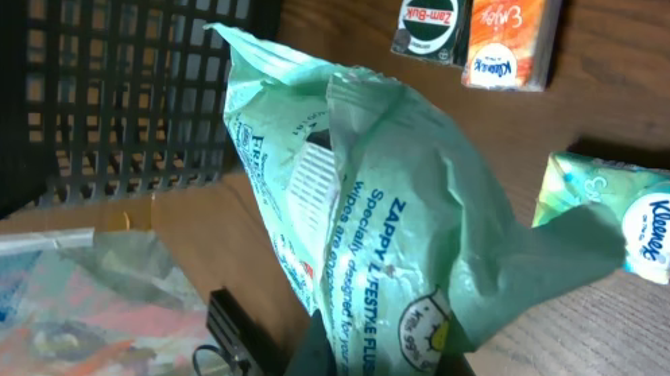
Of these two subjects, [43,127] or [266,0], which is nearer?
[43,127]

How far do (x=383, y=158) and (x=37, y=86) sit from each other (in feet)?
1.372

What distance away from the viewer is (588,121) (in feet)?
0.817

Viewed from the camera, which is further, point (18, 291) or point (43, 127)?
point (18, 291)

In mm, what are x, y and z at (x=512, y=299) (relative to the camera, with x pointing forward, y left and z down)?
(64, -27, 17)

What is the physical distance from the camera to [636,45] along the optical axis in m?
0.228

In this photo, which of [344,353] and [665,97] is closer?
[344,353]

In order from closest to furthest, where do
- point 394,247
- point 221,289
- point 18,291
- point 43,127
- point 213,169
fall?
point 394,247
point 43,127
point 213,169
point 221,289
point 18,291

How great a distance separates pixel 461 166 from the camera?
2.76 inches

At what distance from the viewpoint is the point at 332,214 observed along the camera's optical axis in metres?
0.070

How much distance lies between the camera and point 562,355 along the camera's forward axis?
10.50 inches

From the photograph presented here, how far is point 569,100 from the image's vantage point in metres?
0.258

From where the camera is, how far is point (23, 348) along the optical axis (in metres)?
0.891

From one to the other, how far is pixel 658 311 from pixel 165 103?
45.6cm

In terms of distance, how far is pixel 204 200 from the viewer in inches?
27.91

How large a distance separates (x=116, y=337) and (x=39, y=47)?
799mm

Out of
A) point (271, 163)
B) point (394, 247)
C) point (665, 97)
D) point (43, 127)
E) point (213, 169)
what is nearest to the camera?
point (394, 247)

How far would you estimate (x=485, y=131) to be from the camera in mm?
305

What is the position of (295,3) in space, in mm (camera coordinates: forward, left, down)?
(487, 43, -206)

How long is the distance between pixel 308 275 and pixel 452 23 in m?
0.267

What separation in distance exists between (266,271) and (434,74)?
0.336 meters

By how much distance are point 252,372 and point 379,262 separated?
0.530m

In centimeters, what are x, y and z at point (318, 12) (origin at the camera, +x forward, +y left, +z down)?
(45.6, 1.6, -18.3)
